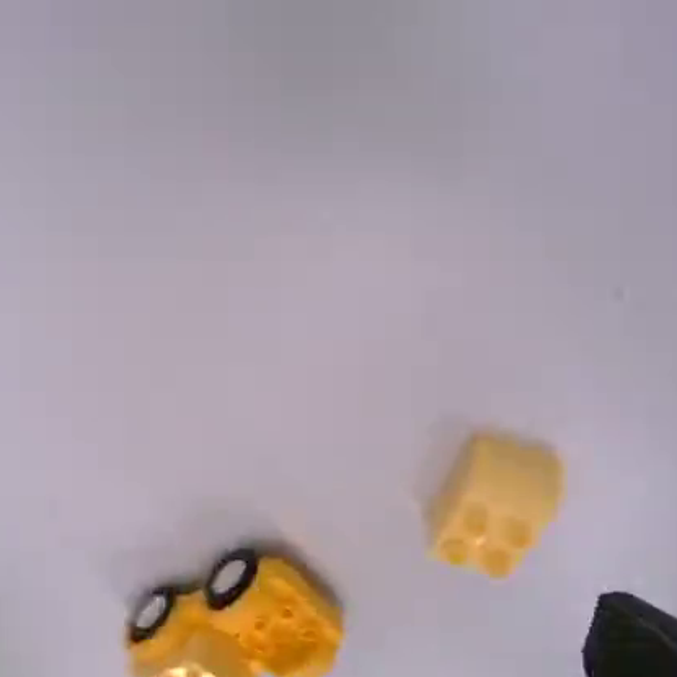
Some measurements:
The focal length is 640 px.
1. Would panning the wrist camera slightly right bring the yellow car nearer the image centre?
no
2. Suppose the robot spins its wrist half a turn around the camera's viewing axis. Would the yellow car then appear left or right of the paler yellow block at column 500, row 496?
right
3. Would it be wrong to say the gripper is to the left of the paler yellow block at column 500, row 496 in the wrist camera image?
no
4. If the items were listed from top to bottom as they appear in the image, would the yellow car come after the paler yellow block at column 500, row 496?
yes
